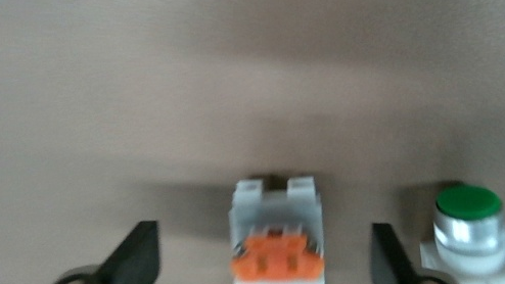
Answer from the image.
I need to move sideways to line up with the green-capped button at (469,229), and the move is 8.1 centimetres to the right.
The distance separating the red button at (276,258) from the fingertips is 1.1 centimetres.
